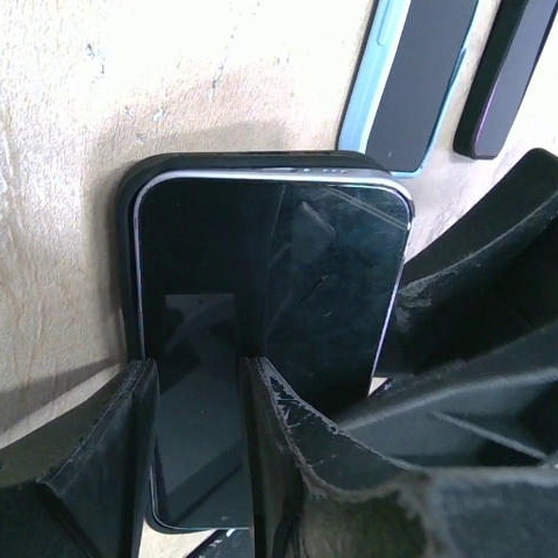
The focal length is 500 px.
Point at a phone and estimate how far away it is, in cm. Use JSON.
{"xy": [267, 244], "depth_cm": 13.7}
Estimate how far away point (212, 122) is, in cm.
14.5
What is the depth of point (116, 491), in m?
0.10
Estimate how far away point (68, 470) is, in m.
0.07
